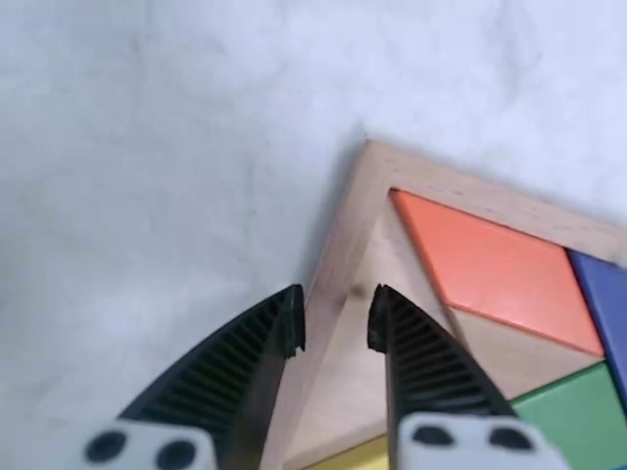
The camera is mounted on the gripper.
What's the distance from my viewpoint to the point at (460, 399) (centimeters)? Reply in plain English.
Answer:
The distance between the lens and the point at (460, 399) is 8.0 cm.
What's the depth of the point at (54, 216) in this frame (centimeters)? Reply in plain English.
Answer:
The z-distance from the camera to the point at (54, 216) is 12.4 cm.
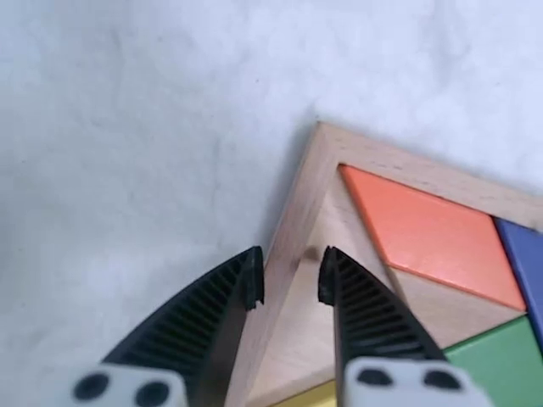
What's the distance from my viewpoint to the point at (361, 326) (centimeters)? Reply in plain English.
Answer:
The distance between the lens and the point at (361, 326) is 8.7 cm.
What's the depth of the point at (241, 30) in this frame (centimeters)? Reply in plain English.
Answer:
The z-distance from the camera to the point at (241, 30) is 11.4 cm.
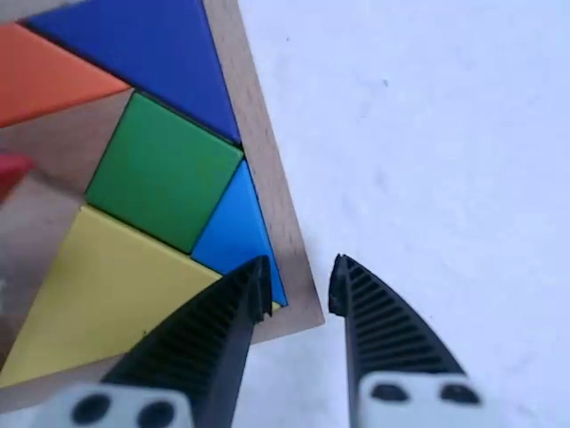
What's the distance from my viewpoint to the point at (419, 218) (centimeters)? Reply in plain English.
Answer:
The distance between the lens and the point at (419, 218) is 13.2 cm.
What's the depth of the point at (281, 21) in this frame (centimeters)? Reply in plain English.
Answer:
The z-distance from the camera to the point at (281, 21) is 12.2 cm.
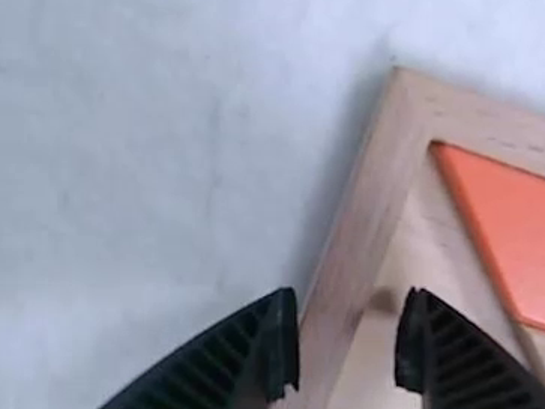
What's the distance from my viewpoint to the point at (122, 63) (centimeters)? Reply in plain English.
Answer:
The distance between the lens and the point at (122, 63) is 12.2 cm.
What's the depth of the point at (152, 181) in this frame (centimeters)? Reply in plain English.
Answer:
The z-distance from the camera to the point at (152, 181) is 12.5 cm.
